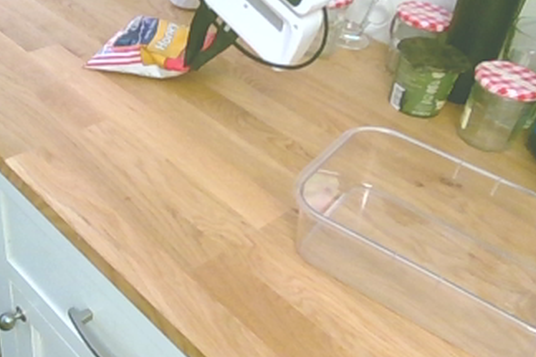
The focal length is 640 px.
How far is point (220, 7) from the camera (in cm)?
71.7
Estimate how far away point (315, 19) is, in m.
0.677
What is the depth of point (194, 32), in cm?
76.5
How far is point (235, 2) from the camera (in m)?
0.702
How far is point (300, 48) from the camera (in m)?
0.687
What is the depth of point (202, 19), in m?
0.749
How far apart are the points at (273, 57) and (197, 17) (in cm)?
11.3
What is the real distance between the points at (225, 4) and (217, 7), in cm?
1.2
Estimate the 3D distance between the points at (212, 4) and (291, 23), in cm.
10.8
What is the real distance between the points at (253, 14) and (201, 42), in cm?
10.7
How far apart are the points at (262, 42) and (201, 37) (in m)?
0.097
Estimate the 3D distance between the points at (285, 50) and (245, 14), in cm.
6.2
